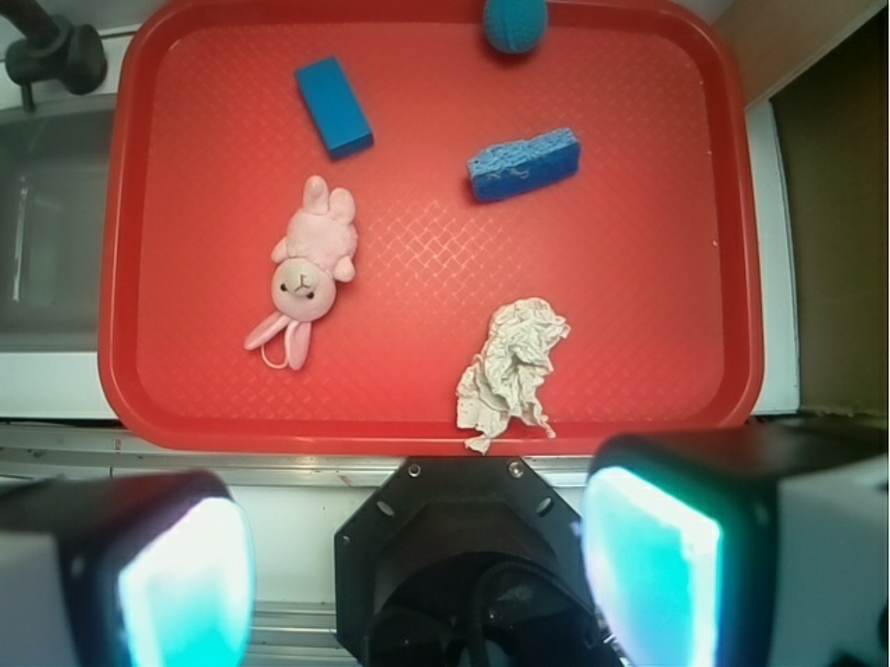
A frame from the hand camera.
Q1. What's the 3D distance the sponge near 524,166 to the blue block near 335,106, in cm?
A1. 12.3 cm

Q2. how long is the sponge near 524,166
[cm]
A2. 7.0 cm

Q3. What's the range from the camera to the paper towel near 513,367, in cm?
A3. 26.4 cm

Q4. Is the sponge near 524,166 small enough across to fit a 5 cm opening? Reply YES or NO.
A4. YES

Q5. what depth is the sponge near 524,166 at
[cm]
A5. 27.4 cm

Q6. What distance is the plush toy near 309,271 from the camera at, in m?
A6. 0.258 m

